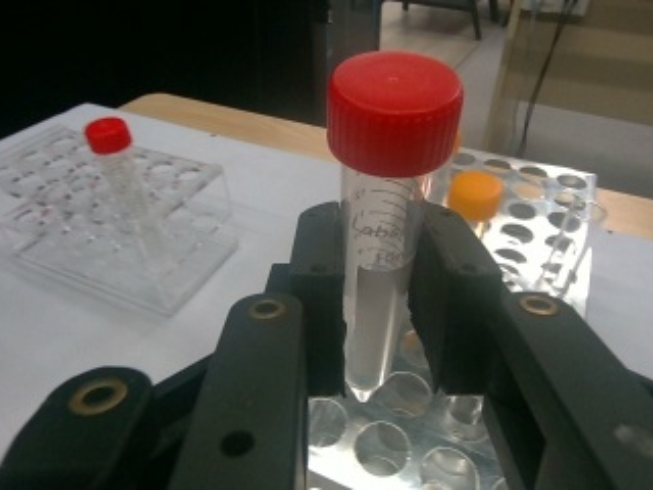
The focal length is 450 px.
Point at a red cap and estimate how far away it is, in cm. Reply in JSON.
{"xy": [394, 94], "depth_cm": 6.1}
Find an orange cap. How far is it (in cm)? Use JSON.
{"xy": [476, 186], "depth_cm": 17.7}
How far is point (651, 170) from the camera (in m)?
1.780
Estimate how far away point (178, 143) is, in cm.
47.7
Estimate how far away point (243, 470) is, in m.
0.044
